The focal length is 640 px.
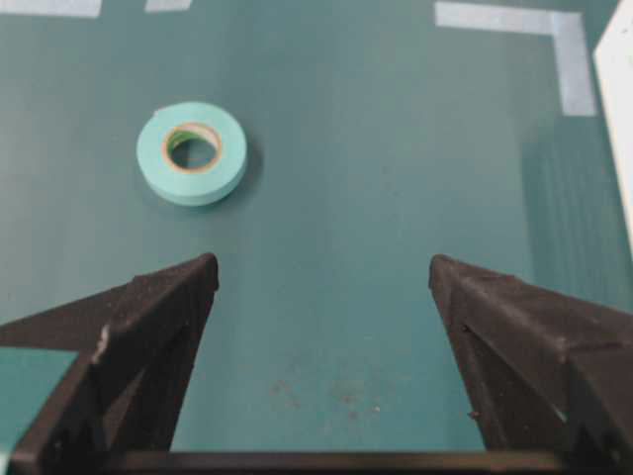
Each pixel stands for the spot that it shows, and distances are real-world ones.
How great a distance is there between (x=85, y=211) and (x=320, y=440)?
0.158 metres

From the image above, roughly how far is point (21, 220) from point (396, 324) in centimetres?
18.7

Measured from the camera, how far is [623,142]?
0.331m

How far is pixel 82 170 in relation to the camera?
0.323 meters

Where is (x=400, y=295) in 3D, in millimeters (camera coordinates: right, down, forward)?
(42, 23, 307)

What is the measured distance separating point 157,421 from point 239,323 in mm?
178

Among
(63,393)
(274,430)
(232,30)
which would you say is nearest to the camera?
(63,393)

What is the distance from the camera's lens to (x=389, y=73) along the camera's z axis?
0.357 metres

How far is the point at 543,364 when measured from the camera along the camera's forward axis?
95 millimetres

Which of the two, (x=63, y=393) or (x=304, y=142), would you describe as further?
(x=304, y=142)

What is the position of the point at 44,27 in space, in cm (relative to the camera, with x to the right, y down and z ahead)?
(-15.0, -12.3, 35.7)

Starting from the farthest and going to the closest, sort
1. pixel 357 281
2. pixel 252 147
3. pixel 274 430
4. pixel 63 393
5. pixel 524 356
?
pixel 252 147
pixel 357 281
pixel 274 430
pixel 524 356
pixel 63 393

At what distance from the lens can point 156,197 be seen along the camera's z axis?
0.320 metres

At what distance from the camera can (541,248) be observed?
0.320 m

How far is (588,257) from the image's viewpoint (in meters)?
0.320

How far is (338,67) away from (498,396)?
0.877 ft

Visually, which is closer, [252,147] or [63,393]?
[63,393]

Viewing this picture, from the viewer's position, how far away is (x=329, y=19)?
37.0cm

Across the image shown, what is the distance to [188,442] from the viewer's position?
0.275 meters

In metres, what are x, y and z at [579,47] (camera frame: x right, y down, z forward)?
(0.154, -0.115, 0.371)

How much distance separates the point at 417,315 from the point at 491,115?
0.404 feet

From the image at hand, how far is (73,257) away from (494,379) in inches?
9.21
